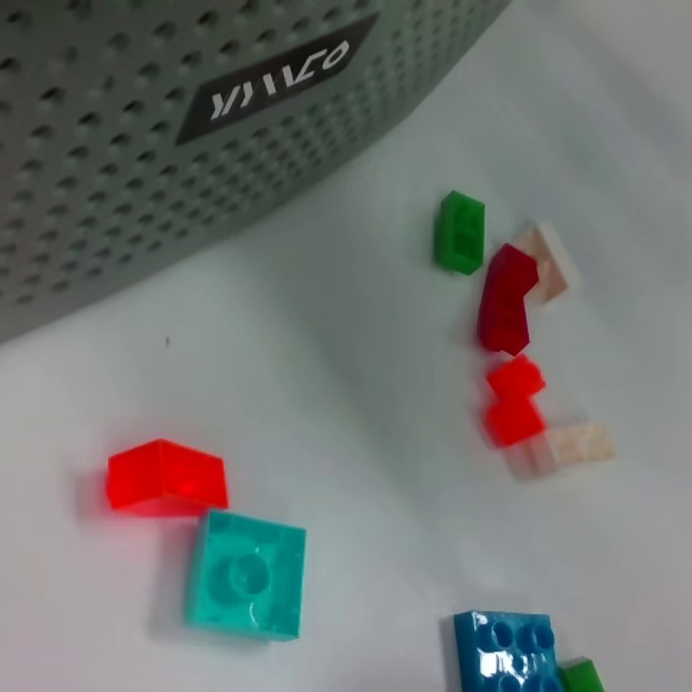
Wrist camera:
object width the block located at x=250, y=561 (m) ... 0.034
